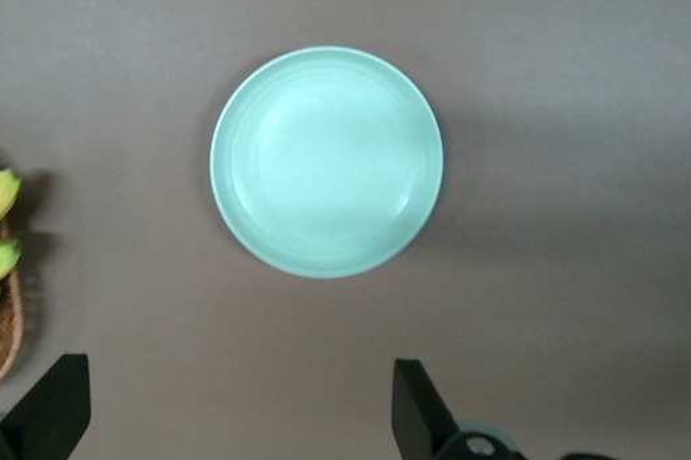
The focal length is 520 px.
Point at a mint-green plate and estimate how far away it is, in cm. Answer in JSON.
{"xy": [328, 141], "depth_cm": 45.6}
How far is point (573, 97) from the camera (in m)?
0.448
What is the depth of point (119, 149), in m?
0.467
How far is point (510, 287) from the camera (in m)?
0.486
